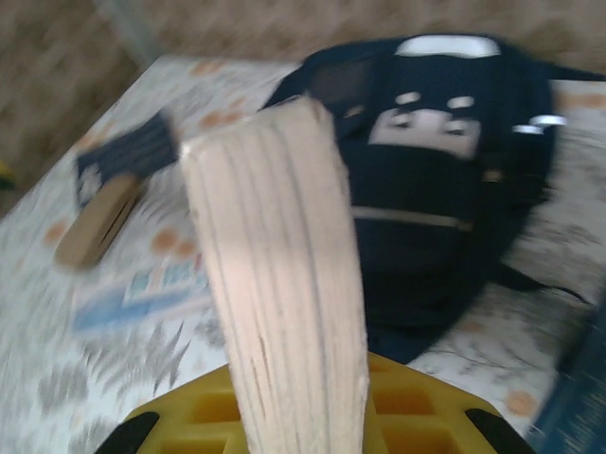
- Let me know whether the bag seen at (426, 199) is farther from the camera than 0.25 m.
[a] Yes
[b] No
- [a]
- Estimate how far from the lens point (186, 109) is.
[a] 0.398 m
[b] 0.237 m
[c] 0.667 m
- [c]
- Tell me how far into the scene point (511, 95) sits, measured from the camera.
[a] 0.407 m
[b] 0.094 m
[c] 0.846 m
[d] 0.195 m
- [a]
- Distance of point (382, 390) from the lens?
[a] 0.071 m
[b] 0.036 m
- [a]
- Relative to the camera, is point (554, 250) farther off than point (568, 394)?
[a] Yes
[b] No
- [a]
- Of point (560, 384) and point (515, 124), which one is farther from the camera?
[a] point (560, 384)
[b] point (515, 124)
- [b]
